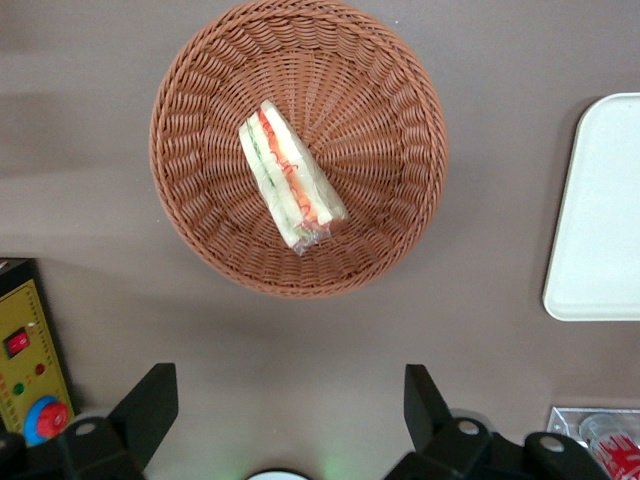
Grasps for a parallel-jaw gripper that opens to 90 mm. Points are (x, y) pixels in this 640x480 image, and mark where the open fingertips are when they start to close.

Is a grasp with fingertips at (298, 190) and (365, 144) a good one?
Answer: No

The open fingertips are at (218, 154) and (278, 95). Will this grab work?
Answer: No

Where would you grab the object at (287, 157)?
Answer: [[259, 212], [320, 165]]

